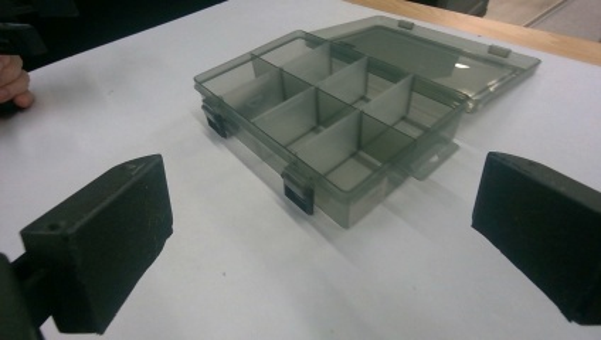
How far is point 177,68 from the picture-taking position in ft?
1.291

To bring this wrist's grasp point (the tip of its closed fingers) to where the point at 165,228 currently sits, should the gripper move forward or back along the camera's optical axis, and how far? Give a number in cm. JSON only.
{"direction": "back", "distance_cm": 2.7}

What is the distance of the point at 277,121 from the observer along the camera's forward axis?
0.795 feet

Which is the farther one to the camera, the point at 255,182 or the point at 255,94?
the point at 255,94

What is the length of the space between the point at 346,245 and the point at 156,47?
1.373 feet

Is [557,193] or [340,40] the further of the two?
[340,40]

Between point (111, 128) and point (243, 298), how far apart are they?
0.796 feet

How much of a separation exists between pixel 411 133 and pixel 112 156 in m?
0.268

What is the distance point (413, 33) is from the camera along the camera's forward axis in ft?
1.227

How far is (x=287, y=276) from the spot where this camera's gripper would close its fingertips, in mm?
92

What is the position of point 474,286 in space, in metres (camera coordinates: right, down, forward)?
(0.094, 0.063, 0.166)

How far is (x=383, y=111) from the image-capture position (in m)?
0.245

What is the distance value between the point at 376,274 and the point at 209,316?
0.097m

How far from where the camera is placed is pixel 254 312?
6.72 inches

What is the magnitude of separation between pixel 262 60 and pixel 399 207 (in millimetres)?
185

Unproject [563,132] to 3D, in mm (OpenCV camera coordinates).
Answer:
(206, -29, 238)

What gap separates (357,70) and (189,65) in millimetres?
232

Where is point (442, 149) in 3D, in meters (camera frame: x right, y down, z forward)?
(0.093, -0.013, 0.199)

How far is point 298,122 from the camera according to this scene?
0.850ft

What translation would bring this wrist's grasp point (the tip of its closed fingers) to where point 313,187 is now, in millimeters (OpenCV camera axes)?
(0, 5, 81)

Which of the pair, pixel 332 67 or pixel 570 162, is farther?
pixel 332 67

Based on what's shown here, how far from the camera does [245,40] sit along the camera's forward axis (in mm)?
430

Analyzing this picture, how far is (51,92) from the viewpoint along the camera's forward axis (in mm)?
386

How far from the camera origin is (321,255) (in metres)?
0.189

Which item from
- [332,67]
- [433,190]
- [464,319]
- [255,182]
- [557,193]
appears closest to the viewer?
[557,193]

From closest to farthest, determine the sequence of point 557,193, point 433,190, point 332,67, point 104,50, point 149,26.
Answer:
point 557,193, point 433,190, point 332,67, point 104,50, point 149,26

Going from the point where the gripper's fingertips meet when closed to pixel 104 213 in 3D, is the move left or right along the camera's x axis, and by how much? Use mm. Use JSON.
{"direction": "left", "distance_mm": 49}
